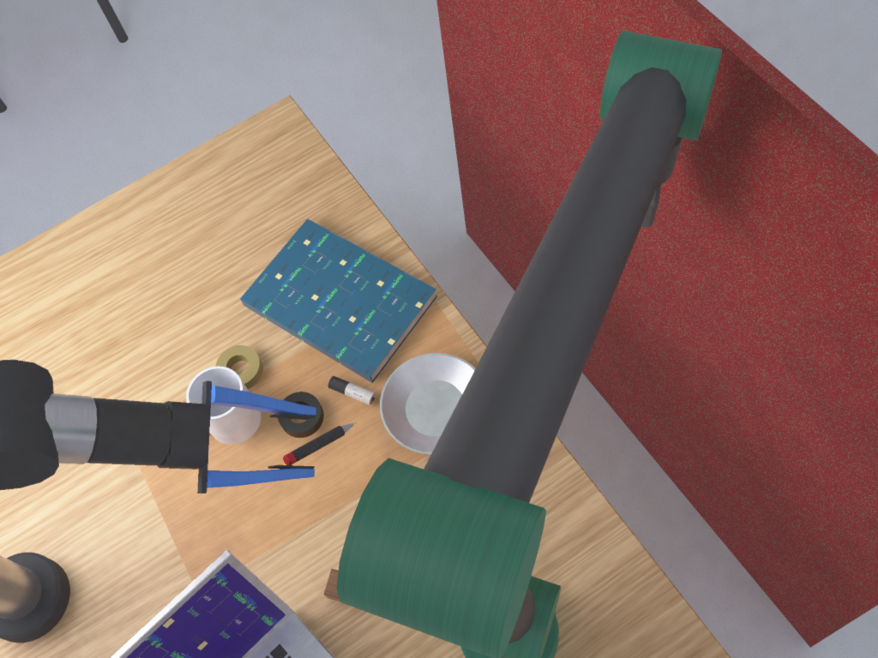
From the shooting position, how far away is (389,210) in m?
2.30

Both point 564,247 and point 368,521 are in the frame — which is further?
point 564,247

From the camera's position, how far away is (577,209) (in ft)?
2.43

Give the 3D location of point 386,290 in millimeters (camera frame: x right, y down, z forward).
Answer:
(-75, -56, 1349)

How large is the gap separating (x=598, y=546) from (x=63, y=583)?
67.4cm

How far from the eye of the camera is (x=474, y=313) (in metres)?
2.15

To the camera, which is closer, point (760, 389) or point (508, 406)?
point (508, 406)

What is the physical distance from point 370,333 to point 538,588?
1.550 feet

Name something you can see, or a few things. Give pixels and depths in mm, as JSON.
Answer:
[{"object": "book", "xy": [339, 299], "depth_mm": 1349}]

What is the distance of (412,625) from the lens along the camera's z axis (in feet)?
1.75

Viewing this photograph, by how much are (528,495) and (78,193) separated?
2.13m

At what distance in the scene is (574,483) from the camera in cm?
121.5

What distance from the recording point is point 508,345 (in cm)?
63.5

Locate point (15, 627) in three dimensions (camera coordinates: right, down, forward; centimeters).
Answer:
(-52.0, 36.7, 116.3)

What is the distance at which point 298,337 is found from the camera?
4.404ft

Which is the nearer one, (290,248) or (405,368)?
(405,368)

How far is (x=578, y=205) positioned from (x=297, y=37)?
6.692 ft

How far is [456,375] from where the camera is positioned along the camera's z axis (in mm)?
1289
